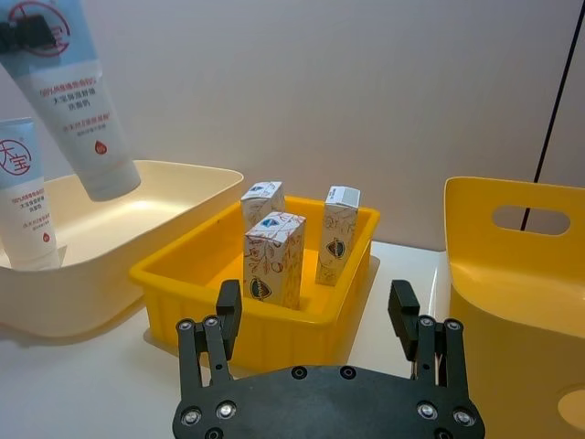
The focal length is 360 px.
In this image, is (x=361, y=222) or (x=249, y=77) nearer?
(x=361, y=222)

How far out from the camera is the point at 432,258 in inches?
19.20

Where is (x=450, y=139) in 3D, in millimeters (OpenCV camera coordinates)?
(197, -101, 451)

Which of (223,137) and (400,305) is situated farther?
(223,137)

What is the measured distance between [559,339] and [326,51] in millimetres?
414

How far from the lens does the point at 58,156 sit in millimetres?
697

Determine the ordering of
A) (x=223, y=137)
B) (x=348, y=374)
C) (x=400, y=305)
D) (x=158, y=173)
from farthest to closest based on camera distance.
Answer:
1. (x=158, y=173)
2. (x=223, y=137)
3. (x=400, y=305)
4. (x=348, y=374)

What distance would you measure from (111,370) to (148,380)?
3.4 cm

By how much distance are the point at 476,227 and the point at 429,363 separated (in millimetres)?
353

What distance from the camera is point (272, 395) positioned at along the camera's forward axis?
0.111 m

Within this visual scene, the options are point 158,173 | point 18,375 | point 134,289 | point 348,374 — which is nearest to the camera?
point 348,374

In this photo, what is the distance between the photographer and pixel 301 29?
18.35 inches

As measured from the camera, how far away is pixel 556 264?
418 millimetres

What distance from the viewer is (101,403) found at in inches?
10.38

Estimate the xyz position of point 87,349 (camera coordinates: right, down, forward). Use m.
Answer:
(-0.182, 0.114, 0.312)

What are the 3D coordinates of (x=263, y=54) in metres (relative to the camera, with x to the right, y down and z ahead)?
(-0.042, -0.228, 0.494)

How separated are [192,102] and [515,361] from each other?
53.3 centimetres

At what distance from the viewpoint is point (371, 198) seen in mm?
515

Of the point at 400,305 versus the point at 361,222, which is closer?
the point at 400,305

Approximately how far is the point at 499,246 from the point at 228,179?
1.294ft

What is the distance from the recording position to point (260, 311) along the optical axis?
0.827ft

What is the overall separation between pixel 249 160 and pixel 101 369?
357 millimetres

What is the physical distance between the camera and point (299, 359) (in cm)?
26.7
